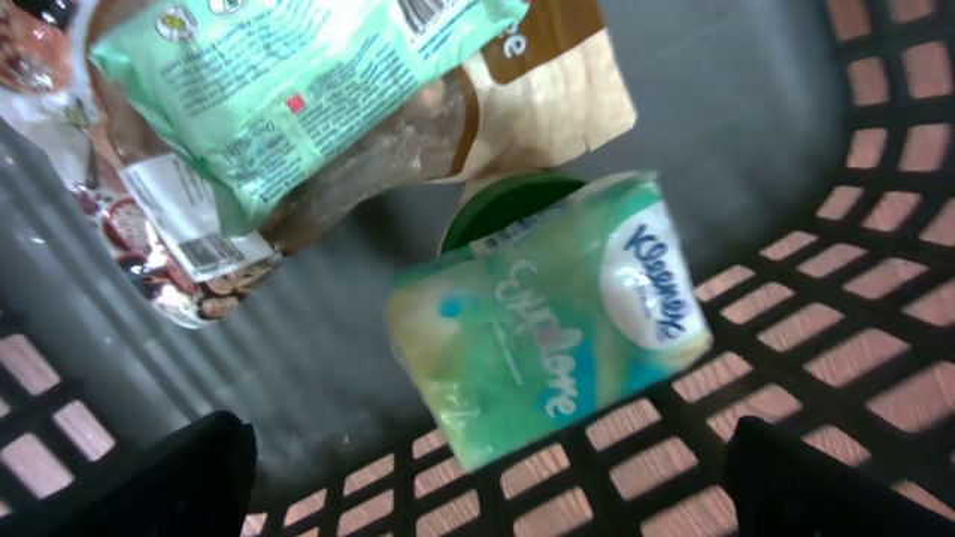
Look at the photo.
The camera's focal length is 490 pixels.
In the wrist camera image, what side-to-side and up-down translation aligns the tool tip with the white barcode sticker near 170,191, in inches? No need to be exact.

left by 4 inches / up by 1 inch

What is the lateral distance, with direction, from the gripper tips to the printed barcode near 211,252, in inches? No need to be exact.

left by 4 inches

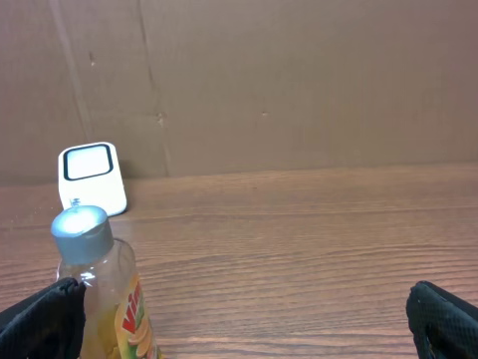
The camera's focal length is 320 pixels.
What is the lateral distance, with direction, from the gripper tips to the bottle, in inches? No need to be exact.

left by 4 inches

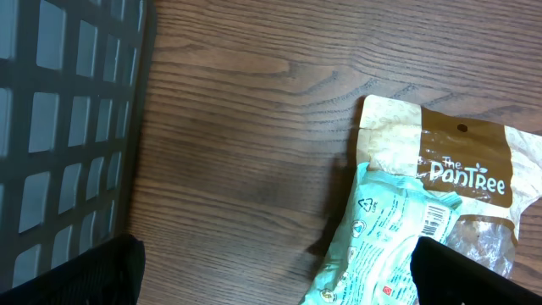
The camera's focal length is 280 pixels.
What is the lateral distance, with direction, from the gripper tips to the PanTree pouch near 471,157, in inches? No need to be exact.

right by 6 inches

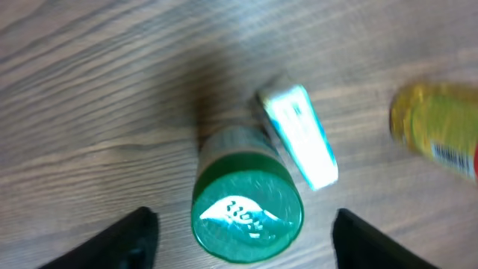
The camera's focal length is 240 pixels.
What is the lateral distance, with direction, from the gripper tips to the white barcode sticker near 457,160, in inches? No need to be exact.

right by 6 inches

